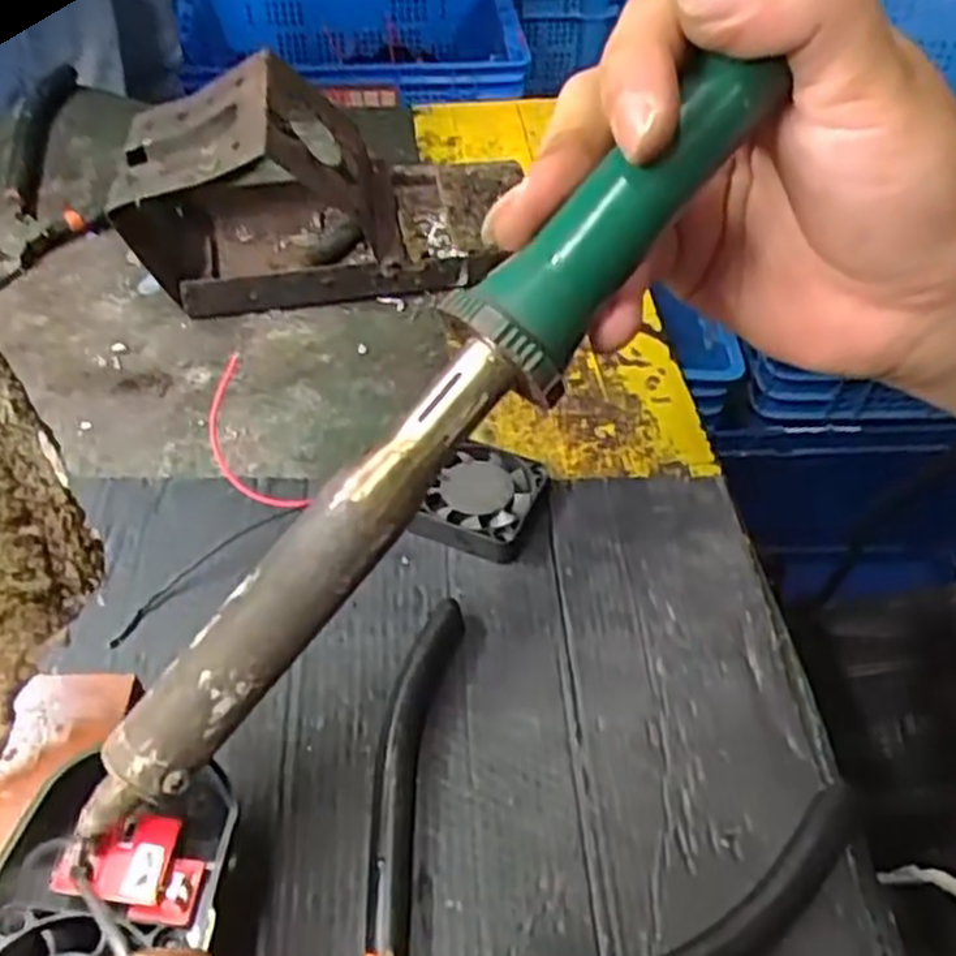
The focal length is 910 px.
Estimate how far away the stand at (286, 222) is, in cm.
38.0
